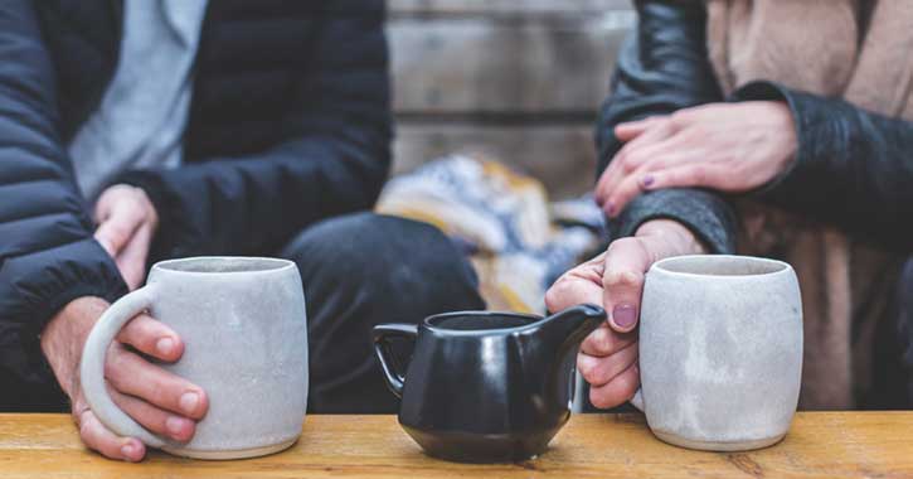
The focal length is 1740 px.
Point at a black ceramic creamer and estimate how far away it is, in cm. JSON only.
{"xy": [487, 381], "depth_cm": 92.4}
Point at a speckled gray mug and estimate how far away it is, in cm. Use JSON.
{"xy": [219, 353], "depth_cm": 94.6}
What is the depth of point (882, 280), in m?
1.34
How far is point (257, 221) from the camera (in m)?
1.40
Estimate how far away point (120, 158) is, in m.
1.41
